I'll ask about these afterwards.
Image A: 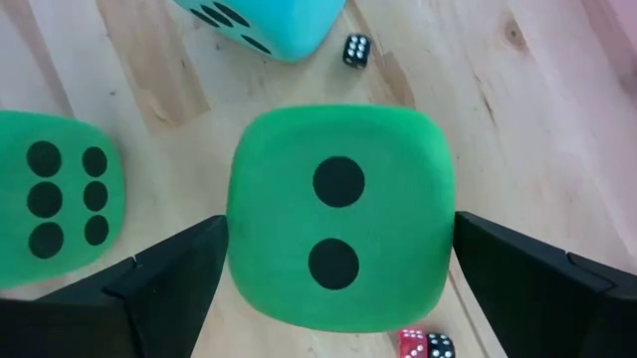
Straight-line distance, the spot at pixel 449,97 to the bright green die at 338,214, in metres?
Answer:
~0.110 m
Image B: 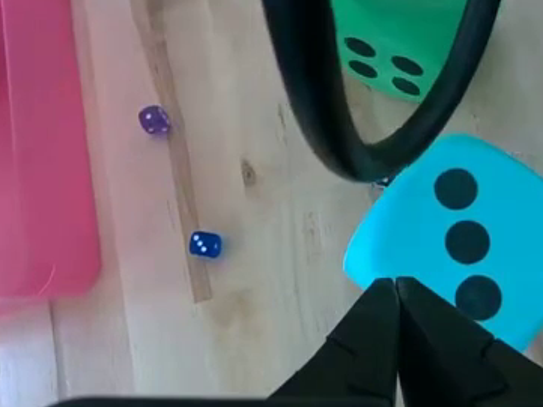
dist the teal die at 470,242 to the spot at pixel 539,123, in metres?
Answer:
~0.119 m
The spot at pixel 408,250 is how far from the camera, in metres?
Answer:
~0.183 m
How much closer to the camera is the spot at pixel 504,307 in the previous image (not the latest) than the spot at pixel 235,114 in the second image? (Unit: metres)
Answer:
0.228 m
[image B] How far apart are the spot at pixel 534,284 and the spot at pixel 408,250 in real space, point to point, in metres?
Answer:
~0.048 m
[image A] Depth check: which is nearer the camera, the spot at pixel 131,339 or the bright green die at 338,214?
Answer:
The spot at pixel 131,339
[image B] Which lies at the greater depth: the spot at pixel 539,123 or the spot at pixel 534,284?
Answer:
The spot at pixel 539,123
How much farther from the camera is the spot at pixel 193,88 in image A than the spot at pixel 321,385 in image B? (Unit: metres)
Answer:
0.137 m
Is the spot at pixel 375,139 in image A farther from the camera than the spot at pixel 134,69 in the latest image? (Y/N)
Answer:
N
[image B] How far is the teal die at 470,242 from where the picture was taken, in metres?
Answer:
~0.176 m
